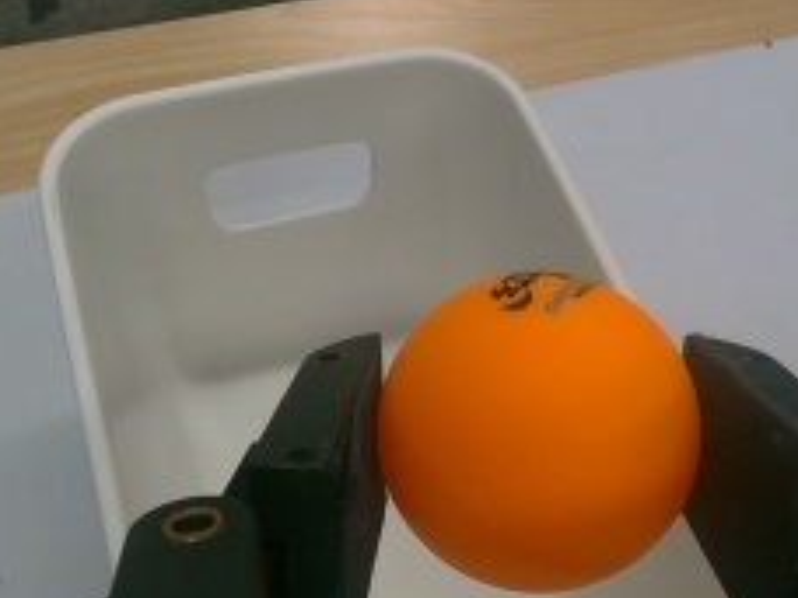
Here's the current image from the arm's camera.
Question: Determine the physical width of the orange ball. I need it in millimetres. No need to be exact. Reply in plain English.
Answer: 40 mm

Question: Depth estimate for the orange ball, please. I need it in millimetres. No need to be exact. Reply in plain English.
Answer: I'd say 86 mm.

